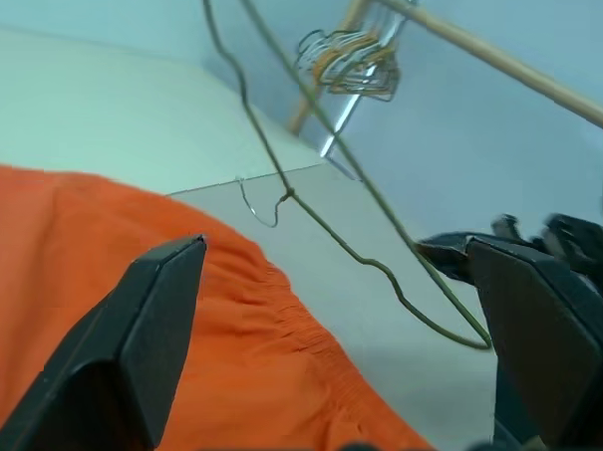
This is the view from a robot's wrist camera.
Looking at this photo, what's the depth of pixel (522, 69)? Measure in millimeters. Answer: 666 mm
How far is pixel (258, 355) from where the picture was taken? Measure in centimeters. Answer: 27.8 cm
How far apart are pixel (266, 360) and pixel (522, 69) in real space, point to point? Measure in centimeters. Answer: 66.2 cm
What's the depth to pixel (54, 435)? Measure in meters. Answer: 0.056 m
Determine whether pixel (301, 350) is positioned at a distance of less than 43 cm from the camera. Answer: yep
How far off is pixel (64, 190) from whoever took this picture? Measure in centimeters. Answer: 29.9 cm
